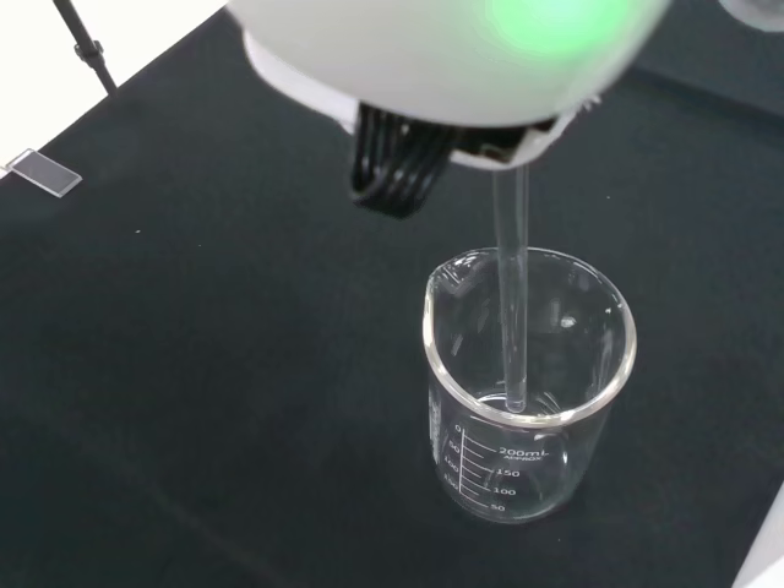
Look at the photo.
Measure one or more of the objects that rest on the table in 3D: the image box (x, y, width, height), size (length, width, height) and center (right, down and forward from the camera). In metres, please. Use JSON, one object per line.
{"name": "clear glass beaker", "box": [423, 249, 214, 274], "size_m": [0.068, 0.067, 0.100], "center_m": [0.047, 0.040, 0.286]}

